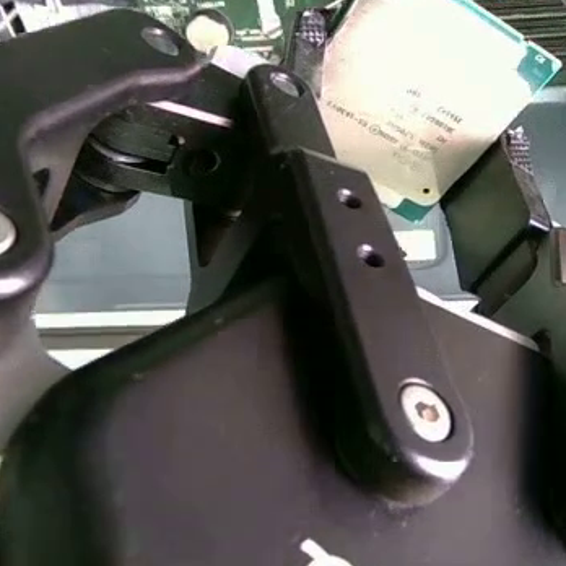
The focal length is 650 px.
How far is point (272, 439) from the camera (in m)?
0.064
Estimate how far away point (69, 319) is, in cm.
22.7
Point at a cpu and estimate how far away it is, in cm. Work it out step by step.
Position in the image: (435, 77)
Opposite edges: (329, 30), (490, 146)
Size in pixels = √((490 - 329)² + (146 - 30)²) = 198 px
Physical size ≈ 4.6 cm
Distance = focal length × physical size / size in pixels = 650 × 4.6 / 198 = 15.1 cm
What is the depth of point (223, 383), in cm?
6.6
